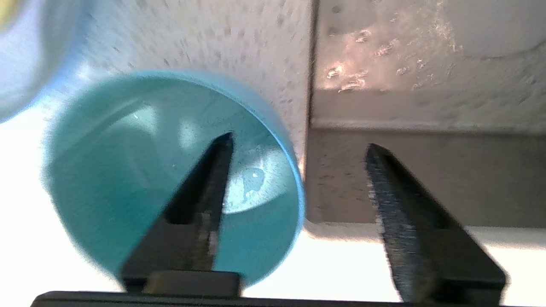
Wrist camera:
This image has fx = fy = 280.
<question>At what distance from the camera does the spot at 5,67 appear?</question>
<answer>From the viewpoint of this photo, the spot at 5,67 is 19.4cm away.</answer>
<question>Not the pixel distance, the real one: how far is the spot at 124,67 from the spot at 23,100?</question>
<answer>The estimated distance from the spot at 23,100 to the spot at 124,67 is 8.2cm.</answer>
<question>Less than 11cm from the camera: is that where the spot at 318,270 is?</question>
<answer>No.</answer>
